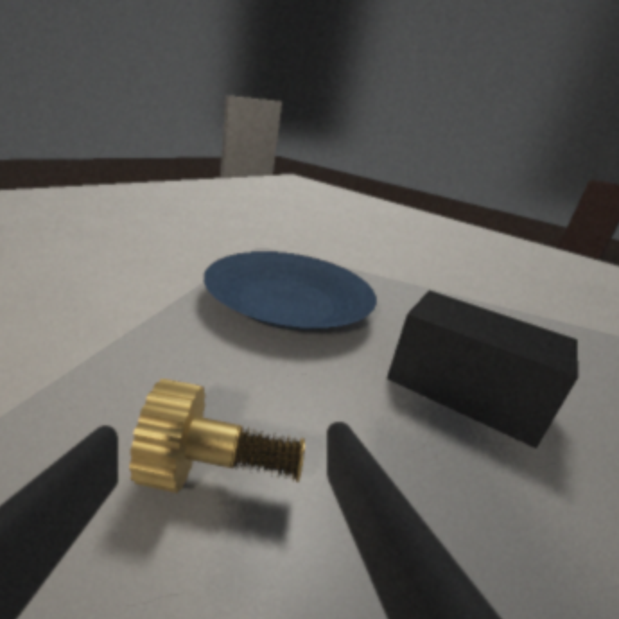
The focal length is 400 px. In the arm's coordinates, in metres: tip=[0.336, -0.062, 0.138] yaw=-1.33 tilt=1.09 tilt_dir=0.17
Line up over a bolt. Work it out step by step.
Bolt: pixel (200, 440)
Going straight down, the gripper lands at: (210, 577)
Gap right in the picture ~ -0.010 m
Gap up in the picture ~ 0.039 m
Picture right, in the arm's axes = (cos(yaw), sin(yaw)) = (cos(-1.33), sin(-1.33)) = (0.238, -0.971)
Picture up, in the arm's axes = (-sin(yaw), cos(yaw)) = (0.971, 0.238)
Move = gap right * picture right + gap up * picture up = -0.010 * (0.238, -0.971) + 0.039 * (0.971, 0.238) = (0.035, 0.019) m
Goal = tip + move = (0.336, -0.062) + (0.035, 0.019) = (0.371, -0.043) m
Length of the move = sqrt(0.035**2 + 0.019**2) = 0.040 m
Already lined up (within 0.02 m)? 0.040 >= 0.02, so no
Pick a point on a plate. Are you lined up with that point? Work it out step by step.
Plate: pixel (289, 289)
Going straight down, the gripper lands at: (210, 577)
Gap right in the picture ~ 0.056 m
Gap up in the picture ~ 0.260 m
Picture right, in the arm's axes = (cos(yaw), sin(yaw)) = (cos(-1.33), sin(-1.33)) = (0.238, -0.971)
Picture up, in the arm's axes = (-sin(yaw), cos(yaw)) = (0.971, 0.238)
Move = gap right * picture right + gap up * picture up = 0.056 * (0.238, -0.971) + 0.260 * (0.971, 0.238) = (0.266, 0.008) m
Goal = tip + move = (0.336, -0.062) + (0.266, 0.008) = (0.602, -0.054) m
Length of the move = sqrt(0.266**2 + 0.008**2) = 0.266 m
Lined up (within 0.02 m)? 0.266 >= 0.02, so no
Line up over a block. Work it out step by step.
Block: pixel (485, 365)
Going straight down, the gripper lands at: (210, 577)
Gap right in the picture ~ 0.154 m
Gap up in the picture ~ 0.103 m
Picture right, in the arm's axes = (cos(yaw), sin(yaw)) = (cos(-1.33), sin(-1.33)) = (0.238, -0.971)
Picture up, in the arm's axes = (-sin(yaw), cos(yaw)) = (0.971, 0.238)
Move = gap right * picture right + gap up * picture up = 0.154 * (0.238, -0.971) + 0.103 * (0.971, 0.238) = (0.137, -0.125) m
Goal = tip + move = (0.336, -0.062) + (0.137, -0.125) = (0.473, -0.187) m
Length of the move = sqrt(0.137**2 + (-0.125)**2) = 0.185 m
Already lined up (within 0.02 m)? 0.185 >= 0.02, so no
